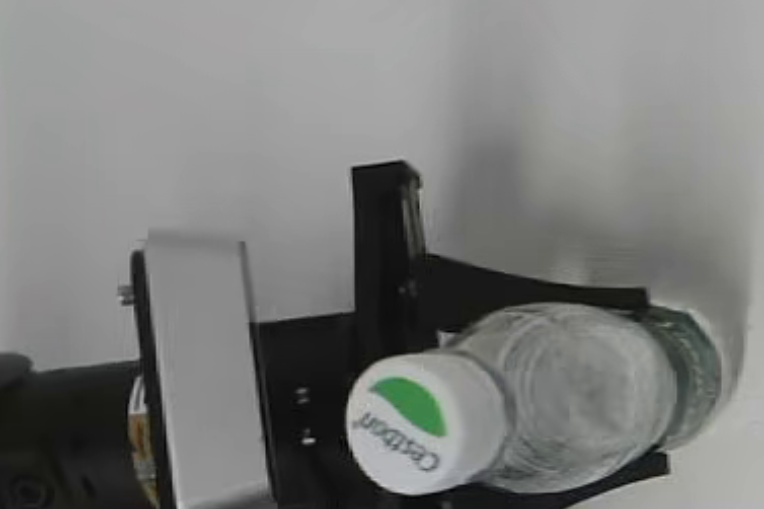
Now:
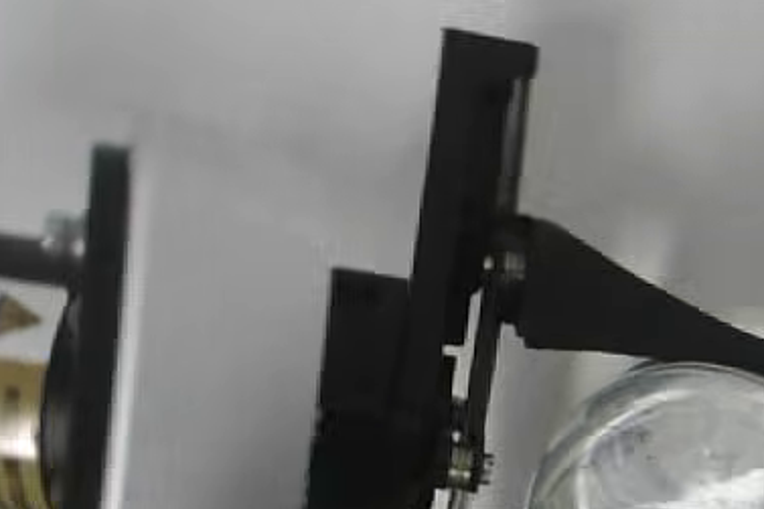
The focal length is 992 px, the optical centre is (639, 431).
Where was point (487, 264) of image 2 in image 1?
[401, 290]
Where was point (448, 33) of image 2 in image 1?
[353, 169]
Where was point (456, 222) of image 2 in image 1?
[378, 273]
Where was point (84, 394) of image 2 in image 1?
[144, 360]
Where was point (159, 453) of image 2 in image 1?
[181, 378]
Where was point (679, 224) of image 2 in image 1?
[584, 254]
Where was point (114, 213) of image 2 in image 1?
[139, 275]
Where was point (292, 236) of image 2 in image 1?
[222, 266]
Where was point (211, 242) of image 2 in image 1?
[183, 276]
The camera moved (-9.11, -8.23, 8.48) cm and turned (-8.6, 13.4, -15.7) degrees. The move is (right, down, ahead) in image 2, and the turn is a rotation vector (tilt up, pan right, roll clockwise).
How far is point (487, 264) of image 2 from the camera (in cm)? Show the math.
In image 1: (401, 290)
Lens distortion: small
Without the rotation = (401, 290) rotated by (8.6, -13.4, 15.7) degrees = (200, 13)
Parallax in x = 200 - 487 = -287 px
Pixels from centre = 200 - 639 = -439 px
Depth = (focal length * move right - pixels from centre * move ahead) / parallax = (992 * (-9.11) - (-439) * 8.48) / (-287) = (-9037.12 - (-3722.72)) / (-287) = -5314.4 / (-287) = 18.5 cm
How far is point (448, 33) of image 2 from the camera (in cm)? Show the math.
In image 1: (353, 169)
Lens distortion: small
Without the rotation = (353, 169) rotated by (8.6, -13.4, 15.7) degrees = (175, -147)
Parallax in x = 175 - 448 = -273 px
Pixels from centre = 175 - 639 = -464 px
Depth = (focal length * move right - pixels from centre * move ahead) / parallax = (992 * (-9.11) - (-464) * 8.48) / (-273) = (-9037.12 - (-3934.72)) / (-273) = -5102.4 / (-273) = 18.7 cm
